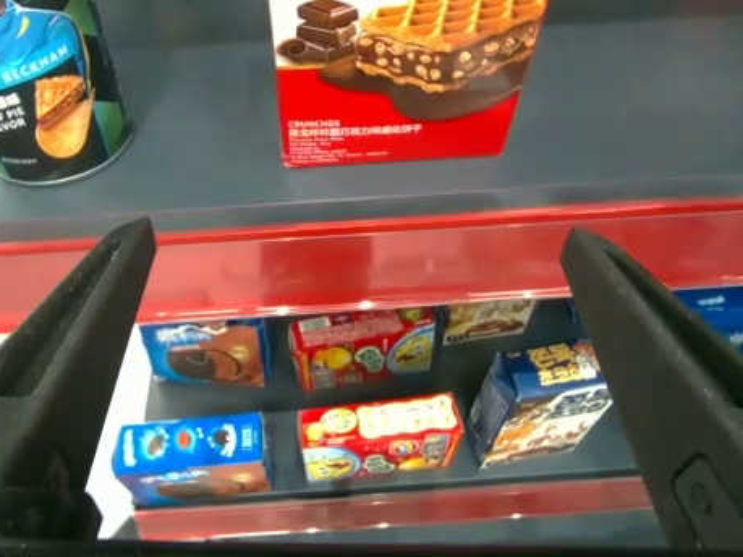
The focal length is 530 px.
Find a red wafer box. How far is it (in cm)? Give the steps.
Position in the image: (400, 434)
Opposite edges: (301, 447), (462, 428)
Size in the image = sqrt((462 - 301)**2 + (447 - 428)**2) = 162 px
Real size ~ 14.7 cm
Distance = focal length * real size / size in the image = 530 * 14.7 / 162 = 48.1 cm
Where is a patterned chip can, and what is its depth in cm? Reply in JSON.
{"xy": [0, 29], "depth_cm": 18.7}
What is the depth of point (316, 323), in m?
0.529
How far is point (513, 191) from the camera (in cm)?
21.8
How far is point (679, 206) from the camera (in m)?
0.214
